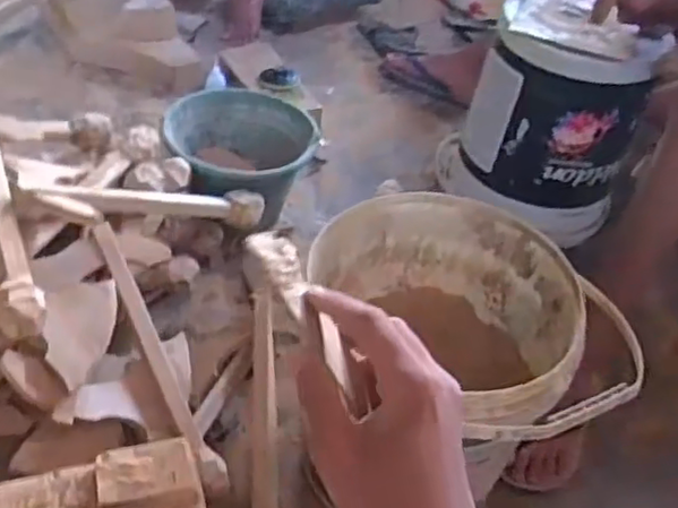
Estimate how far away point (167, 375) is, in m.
0.937
